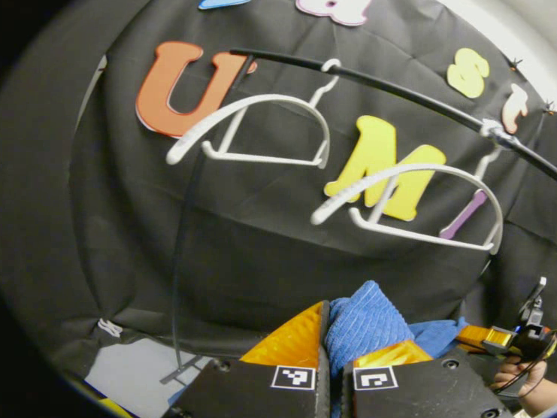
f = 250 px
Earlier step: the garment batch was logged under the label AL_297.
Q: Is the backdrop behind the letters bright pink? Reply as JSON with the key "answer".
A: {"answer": "no"}
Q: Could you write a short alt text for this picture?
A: A gripper holds a blue ribbed cloth below white hangers on a black rod, with colorful letters on a dark backdrop.
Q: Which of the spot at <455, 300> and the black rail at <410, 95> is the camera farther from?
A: The spot at <455, 300>
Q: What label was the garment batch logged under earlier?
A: The garment batch was logged under the label AL_297.
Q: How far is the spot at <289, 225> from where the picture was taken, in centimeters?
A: 66.3 cm
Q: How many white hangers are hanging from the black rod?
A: Two hangers
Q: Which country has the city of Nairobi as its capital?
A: Kenya
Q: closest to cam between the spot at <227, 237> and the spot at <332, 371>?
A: The spot at <332, 371>
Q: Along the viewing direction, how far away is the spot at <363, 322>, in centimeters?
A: 9.7 cm
